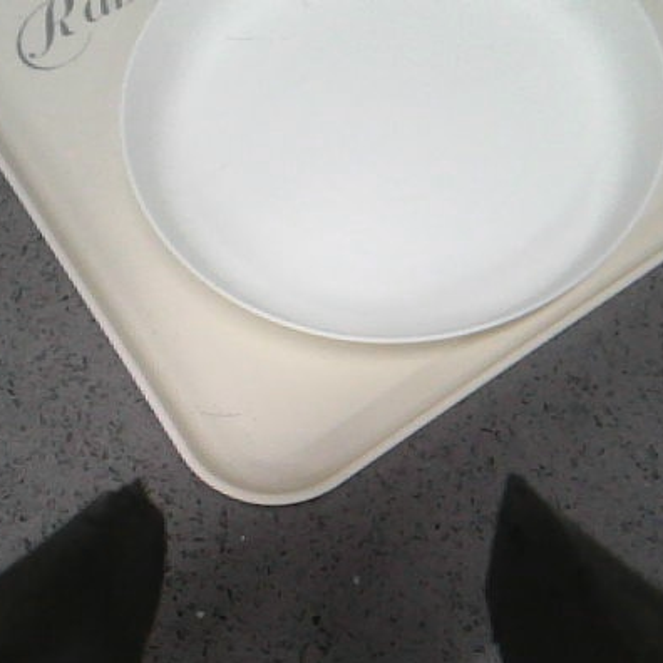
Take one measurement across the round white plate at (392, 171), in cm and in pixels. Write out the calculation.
Actual size ~ 17.4 cm
Edges: (129, 170), (660, 170)
Size in pixels = 660 - 129 = 531 px
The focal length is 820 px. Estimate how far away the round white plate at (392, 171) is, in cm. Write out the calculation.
Distance from the camera = focal length * actual size / size in pixels = 820 * 17.4 / 531 = 26.9 cm
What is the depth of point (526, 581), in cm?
10.5
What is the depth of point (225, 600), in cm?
24.1
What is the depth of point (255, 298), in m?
0.268
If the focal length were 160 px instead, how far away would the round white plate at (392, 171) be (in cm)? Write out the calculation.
Distance from the camera = focal length * actual size / size in pixels = 160 * 17.4 / 531 = 5.2 cm
